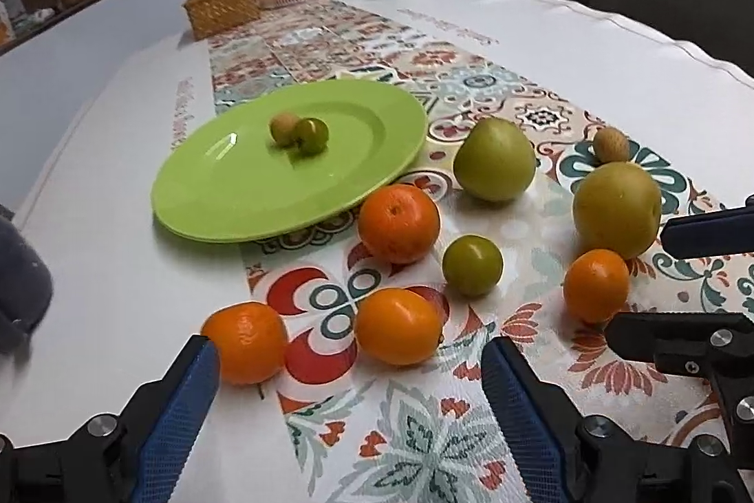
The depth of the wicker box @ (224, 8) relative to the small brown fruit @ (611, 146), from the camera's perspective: farther.
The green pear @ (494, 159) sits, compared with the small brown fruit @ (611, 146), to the left in the photo.
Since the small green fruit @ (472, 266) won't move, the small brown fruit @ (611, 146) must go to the left in the image to meet it.
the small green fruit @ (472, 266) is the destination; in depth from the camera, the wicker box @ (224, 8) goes closer
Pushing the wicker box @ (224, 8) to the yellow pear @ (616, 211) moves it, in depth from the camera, closer
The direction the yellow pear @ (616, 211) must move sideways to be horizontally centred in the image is left.
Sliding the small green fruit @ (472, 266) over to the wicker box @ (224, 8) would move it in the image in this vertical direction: up.
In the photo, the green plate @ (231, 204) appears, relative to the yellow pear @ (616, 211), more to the left.
